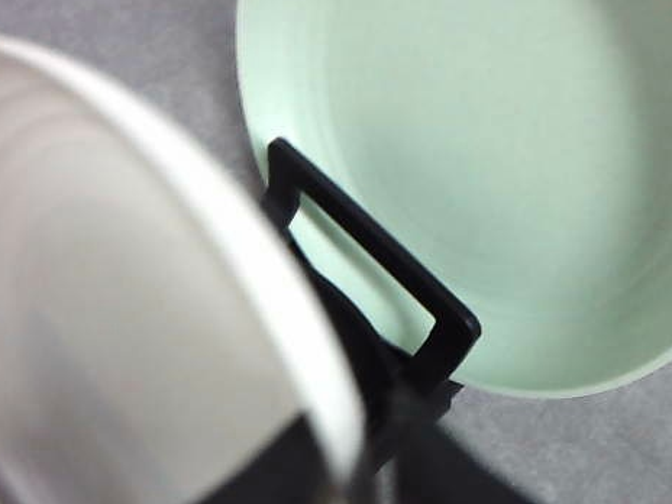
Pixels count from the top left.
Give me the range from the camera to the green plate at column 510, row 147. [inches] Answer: 8.8
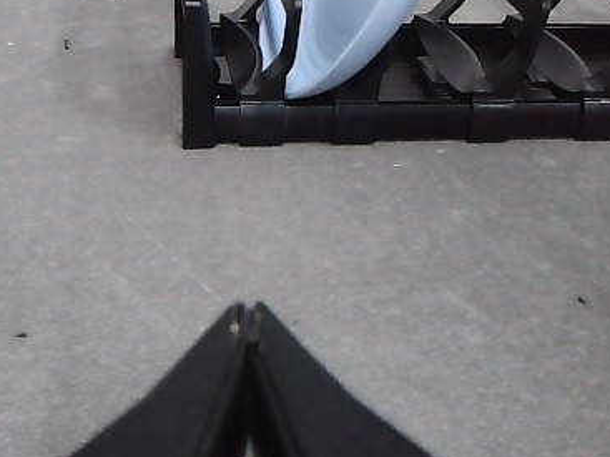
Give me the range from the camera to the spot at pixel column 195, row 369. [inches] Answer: 4.1
